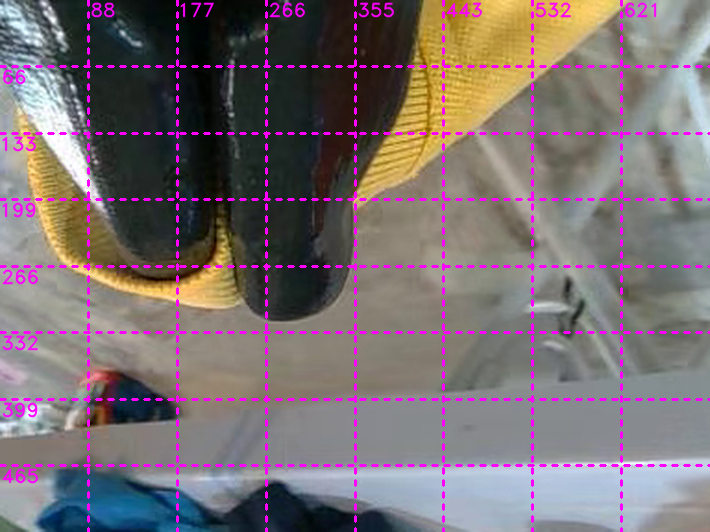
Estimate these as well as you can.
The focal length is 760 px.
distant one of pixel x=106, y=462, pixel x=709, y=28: pixel x=709, y=28
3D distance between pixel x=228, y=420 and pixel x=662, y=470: 24.8 centimeters
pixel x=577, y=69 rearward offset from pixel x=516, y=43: 88.2 centimeters
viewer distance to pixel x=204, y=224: 7.6 centimeters
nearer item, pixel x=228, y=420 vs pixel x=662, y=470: pixel x=662, y=470
